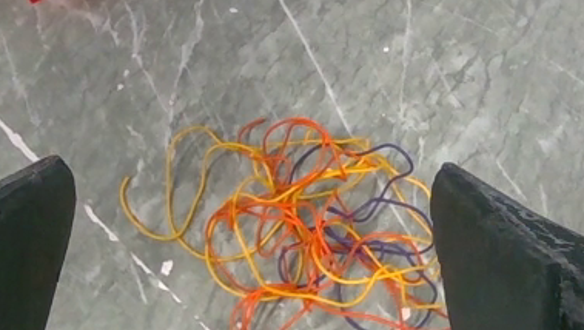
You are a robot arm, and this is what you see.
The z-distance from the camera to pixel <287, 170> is 42.2 cm.
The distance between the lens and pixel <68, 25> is 44.2 cm.
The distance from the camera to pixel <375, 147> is 42.9 cm.
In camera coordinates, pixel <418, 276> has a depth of 40.7 cm.
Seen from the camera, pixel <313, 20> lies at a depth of 45.4 cm.
